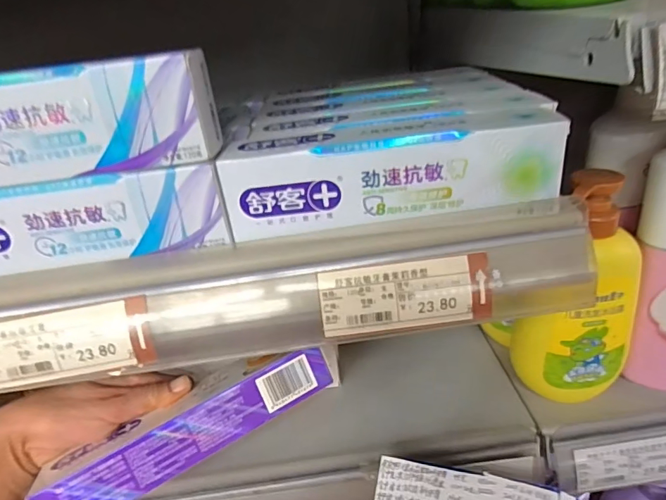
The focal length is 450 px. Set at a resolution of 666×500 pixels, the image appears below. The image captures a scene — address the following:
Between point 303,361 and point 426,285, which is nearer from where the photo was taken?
point 426,285

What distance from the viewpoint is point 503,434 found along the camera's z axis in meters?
0.36

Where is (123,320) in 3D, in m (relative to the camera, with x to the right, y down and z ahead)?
(-0.113, 0.038, 0.245)

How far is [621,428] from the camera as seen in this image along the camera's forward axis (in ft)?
1.19

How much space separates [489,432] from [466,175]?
231 millimetres

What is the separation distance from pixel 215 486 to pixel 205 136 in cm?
27.7

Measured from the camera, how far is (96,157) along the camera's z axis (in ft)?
0.78

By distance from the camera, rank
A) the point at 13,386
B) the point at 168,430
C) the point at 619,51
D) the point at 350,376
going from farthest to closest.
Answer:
the point at 350,376 → the point at 168,430 → the point at 13,386 → the point at 619,51

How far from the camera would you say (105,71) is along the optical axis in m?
0.22

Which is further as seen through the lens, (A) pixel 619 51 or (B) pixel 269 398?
(B) pixel 269 398

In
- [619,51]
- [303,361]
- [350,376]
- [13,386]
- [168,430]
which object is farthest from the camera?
[350,376]

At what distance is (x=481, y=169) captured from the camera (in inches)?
9.63

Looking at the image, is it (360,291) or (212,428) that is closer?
(360,291)

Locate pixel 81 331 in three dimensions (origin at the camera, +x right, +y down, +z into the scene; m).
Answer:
(-0.136, 0.044, 0.245)

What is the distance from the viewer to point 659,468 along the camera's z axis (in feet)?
1.17

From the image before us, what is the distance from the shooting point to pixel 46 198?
0.805 feet

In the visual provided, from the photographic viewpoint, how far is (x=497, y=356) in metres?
0.45

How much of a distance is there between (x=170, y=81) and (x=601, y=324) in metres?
0.33

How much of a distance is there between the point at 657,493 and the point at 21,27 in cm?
87.1

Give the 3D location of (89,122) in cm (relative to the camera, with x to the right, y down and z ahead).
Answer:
(-12.3, -6.5, 23.0)

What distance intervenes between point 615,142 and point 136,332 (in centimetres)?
38.5

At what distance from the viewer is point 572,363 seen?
353 millimetres

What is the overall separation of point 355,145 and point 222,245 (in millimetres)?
96
